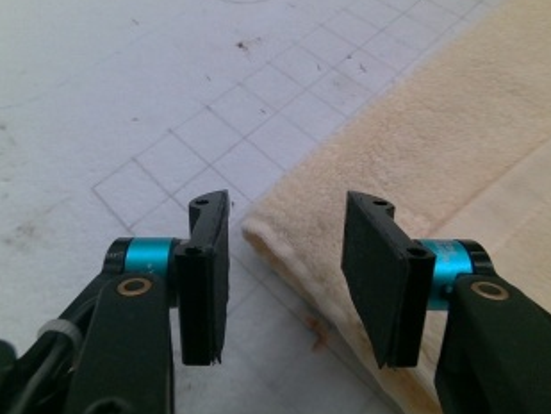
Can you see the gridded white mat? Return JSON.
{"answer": true}
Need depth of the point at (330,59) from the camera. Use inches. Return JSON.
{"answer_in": 7}
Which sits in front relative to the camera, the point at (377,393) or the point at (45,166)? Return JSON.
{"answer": "point at (377,393)"}
